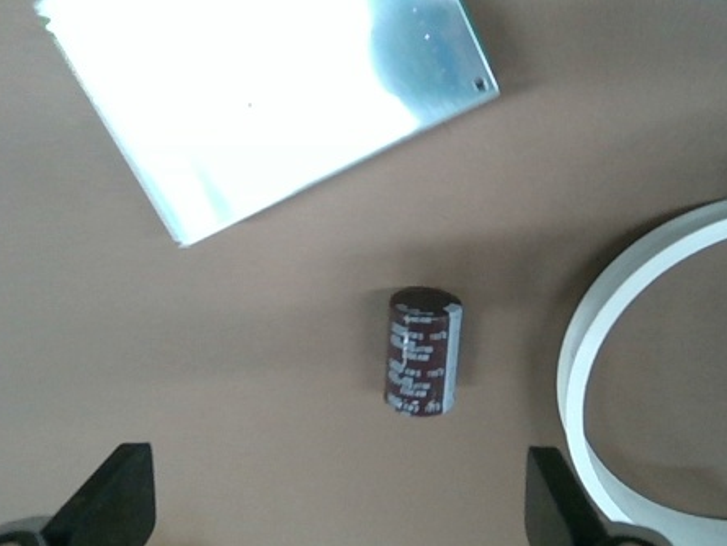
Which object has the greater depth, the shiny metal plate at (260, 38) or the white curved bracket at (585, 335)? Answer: the white curved bracket
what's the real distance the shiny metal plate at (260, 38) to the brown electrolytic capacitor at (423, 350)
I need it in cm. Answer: around 13.1 cm
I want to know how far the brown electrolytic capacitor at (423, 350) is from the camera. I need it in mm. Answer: around 251 mm
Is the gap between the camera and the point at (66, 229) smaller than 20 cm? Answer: no
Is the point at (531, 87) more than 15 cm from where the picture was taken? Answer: yes
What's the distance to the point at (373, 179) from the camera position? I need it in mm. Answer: around 259 mm
